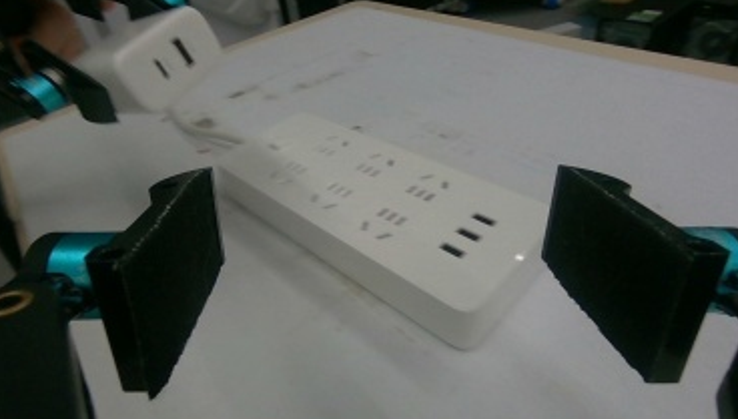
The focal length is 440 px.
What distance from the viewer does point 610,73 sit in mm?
411

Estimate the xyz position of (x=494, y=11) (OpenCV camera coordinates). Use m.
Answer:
(0.785, -1.249, 2.789)

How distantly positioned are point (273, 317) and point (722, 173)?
0.291 metres

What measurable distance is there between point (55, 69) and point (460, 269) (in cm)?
19.5

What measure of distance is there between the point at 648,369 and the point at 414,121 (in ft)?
1.050

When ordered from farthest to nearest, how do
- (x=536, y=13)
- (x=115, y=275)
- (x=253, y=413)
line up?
1. (x=536, y=13)
2. (x=253, y=413)
3. (x=115, y=275)

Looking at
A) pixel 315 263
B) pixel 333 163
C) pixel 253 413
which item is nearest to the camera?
pixel 253 413

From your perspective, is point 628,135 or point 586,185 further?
point 628,135

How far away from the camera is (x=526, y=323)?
0.701 ft

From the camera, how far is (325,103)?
42.7 cm

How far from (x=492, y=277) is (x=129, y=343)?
162 mm

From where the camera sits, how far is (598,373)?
19.1 cm

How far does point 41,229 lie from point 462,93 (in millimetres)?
370

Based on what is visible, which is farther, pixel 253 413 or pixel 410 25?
pixel 410 25

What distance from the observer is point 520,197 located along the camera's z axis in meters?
0.240

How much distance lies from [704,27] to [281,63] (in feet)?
4.723

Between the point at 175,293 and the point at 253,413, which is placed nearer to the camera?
the point at 175,293

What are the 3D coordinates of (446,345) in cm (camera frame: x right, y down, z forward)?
(3.6, 6.5, 20.8)

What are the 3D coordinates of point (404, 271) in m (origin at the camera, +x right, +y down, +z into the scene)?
(0.016, 0.030, 0.208)

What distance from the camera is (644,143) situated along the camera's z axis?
1.044 ft

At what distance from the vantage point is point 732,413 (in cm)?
6.4

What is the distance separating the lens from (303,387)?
7.81 inches

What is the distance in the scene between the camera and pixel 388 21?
611 mm
